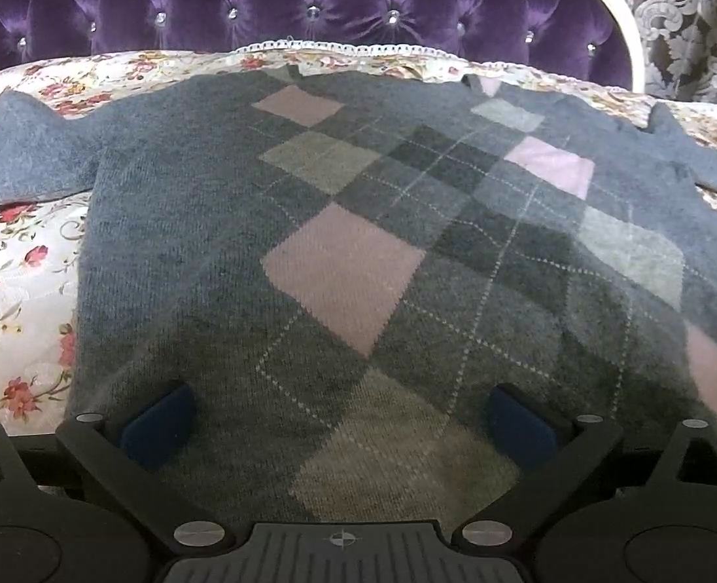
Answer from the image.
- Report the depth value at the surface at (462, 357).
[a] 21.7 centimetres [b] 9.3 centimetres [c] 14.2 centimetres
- c
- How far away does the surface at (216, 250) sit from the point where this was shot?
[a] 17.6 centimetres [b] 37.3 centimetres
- a
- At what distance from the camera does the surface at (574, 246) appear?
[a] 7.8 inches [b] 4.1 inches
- a
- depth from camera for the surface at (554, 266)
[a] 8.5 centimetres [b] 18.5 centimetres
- b
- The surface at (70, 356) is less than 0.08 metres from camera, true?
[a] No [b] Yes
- a
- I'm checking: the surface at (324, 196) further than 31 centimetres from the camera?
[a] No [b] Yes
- a
